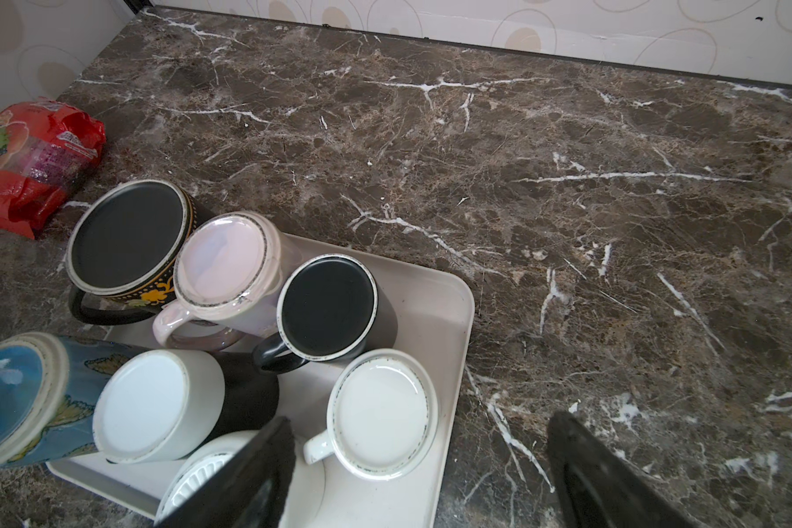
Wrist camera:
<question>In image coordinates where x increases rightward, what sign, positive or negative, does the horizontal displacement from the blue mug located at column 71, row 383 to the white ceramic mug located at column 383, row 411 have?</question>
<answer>positive</answer>
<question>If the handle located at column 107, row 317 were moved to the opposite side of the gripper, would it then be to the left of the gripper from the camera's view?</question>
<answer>no</answer>
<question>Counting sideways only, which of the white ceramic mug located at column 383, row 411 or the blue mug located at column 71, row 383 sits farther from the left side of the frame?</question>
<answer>the white ceramic mug</answer>
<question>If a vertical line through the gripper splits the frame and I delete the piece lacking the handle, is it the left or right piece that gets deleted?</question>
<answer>right</answer>
